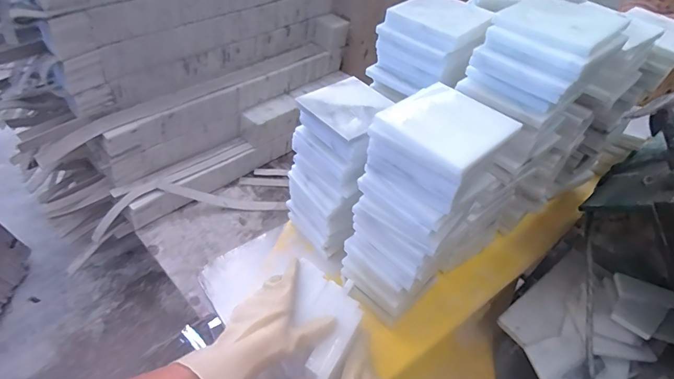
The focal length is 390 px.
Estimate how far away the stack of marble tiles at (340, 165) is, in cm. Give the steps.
Edge pixels: (356, 78), (305, 237)
Physical size ≈ 24.1 cm
Size in the image = √((356 − 305)² + (237 − 78)²) = 167 px
Depth = focal length × physical size ÷ size in the image = 390 × 24.1 ÷ 167 = 56.3 cm
